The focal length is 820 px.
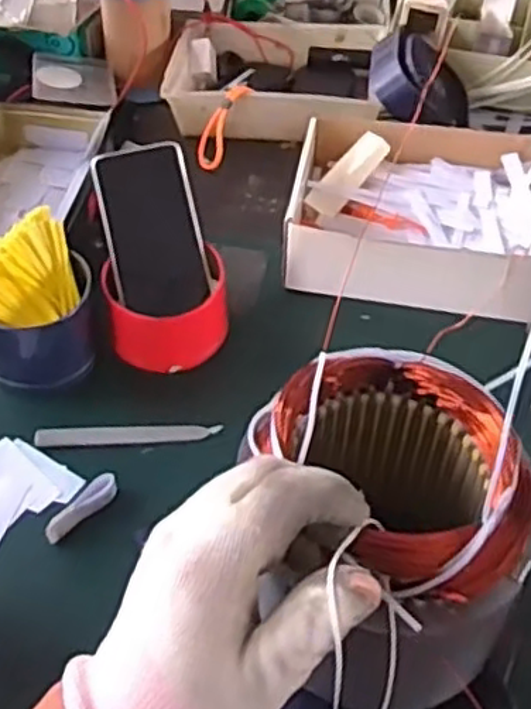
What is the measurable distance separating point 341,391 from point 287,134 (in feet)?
1.536

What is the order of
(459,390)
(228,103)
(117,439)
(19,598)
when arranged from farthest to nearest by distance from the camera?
(228,103) > (117,439) > (19,598) > (459,390)

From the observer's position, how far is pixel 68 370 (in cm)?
67.5

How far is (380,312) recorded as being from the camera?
2.418 feet

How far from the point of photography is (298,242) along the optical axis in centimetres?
70.6

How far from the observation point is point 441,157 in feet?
2.675

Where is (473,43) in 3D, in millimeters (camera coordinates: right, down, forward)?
(240, -359, 919)

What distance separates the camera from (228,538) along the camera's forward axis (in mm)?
338

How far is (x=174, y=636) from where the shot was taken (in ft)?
1.116

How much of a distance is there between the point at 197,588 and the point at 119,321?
0.357 metres

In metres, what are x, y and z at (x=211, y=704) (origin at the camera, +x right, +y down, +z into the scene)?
(-0.022, 0.131, 0.339)

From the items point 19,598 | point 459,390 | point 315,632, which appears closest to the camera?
point 315,632

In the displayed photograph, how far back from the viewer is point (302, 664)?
1.106 feet

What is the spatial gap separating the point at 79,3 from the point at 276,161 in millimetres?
343

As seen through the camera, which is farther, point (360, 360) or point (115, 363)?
point (115, 363)

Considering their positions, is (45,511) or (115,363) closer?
(45,511)

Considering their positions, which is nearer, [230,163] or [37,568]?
[37,568]

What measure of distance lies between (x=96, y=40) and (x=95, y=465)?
1.944 feet

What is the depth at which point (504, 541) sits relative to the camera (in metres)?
0.414

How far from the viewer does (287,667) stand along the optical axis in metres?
0.337

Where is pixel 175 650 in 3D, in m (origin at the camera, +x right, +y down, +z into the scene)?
(-0.036, 0.113, 0.339)

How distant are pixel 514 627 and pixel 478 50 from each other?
2.098 feet
